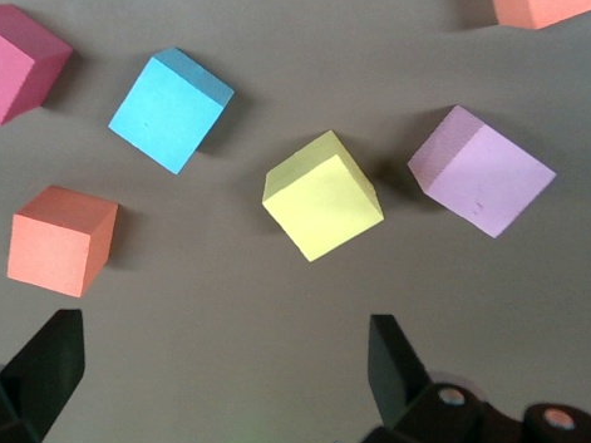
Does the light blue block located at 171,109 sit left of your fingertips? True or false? True
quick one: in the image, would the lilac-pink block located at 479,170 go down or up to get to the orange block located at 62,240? Down
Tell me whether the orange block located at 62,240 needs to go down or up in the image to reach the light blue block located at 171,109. Up
